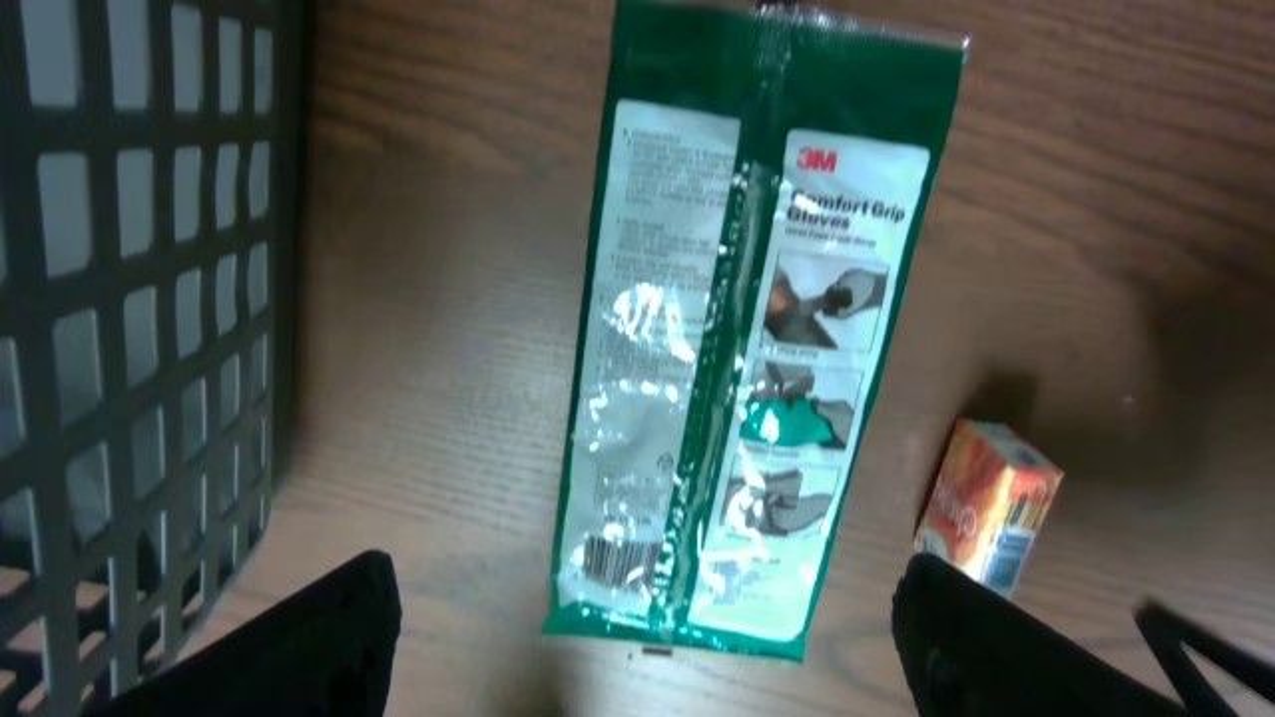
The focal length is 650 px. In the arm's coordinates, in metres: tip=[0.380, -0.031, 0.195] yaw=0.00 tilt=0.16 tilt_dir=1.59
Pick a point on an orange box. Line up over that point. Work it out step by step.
Orange box: at (999, 480)
Spot straight below the gripper: (641, 308)
Gap right in the image ~ 0.145 m
Gap up in the image ~ -0.061 m
Image right, in the arm's axes = (cos(yaw), sin(yaw)) = (cos(0.00), sin(0.00)) = (1.000, 0.000)
Image up, in the arm's axes = (-sin(yaw), cos(yaw)) = (0.000, 1.000)
Move = gap right * image right + gap up * image up = 0.145 * (1.000, 0.000) + (-0.061) * (0.000, 1.000) = (0.145, -0.061) m
Target = tip + move = (0.380, -0.031) + (0.145, -0.061) = (0.525, -0.092) m
Length of the move = sqrt(0.145**2 + (-0.061)**2) = 0.157 m
Lined up before moving (within 0.02 m)? 0.157 >= 0.02, so no
